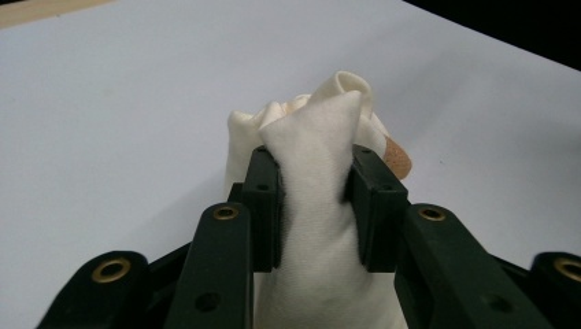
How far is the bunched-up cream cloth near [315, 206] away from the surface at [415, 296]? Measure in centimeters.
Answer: Approximately 3.6 centimeters.
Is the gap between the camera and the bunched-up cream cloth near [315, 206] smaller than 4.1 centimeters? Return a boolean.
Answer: False
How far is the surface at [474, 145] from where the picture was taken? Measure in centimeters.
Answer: Approximately 25.6 centimeters.
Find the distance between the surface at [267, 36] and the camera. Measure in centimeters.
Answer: Approximately 32.6 centimeters.
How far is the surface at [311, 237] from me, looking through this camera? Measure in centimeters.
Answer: Approximately 8.9 centimeters.
